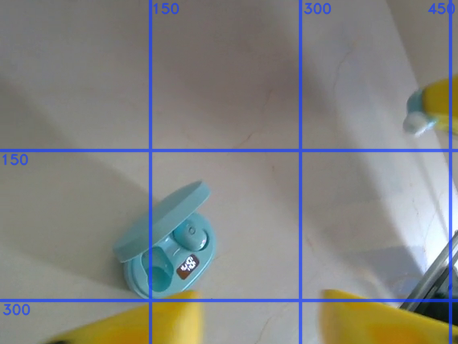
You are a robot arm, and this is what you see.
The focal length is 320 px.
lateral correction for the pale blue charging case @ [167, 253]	left
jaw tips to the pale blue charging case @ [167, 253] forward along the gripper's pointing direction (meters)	0.077
